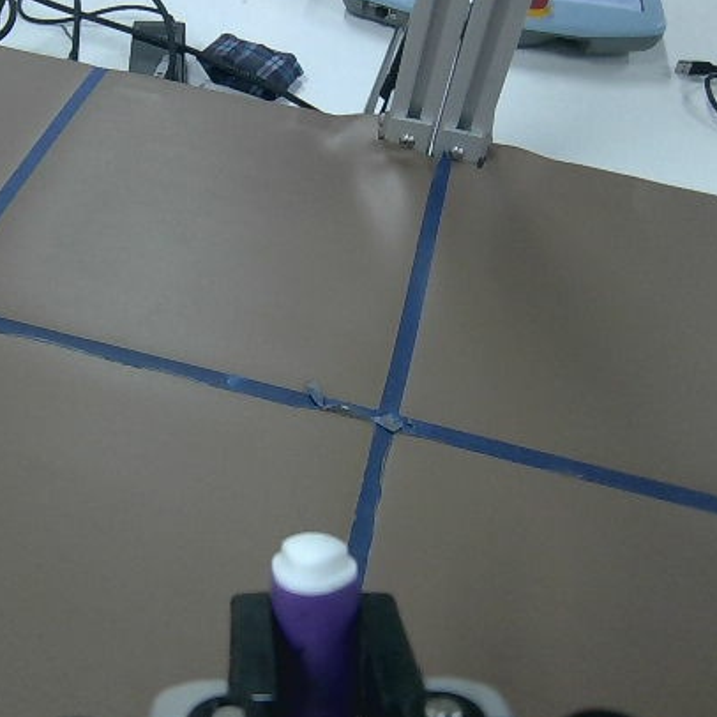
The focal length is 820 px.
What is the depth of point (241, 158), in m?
0.520
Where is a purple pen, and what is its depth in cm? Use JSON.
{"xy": [316, 594], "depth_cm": 13.9}
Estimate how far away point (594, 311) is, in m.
0.452
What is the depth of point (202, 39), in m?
0.743
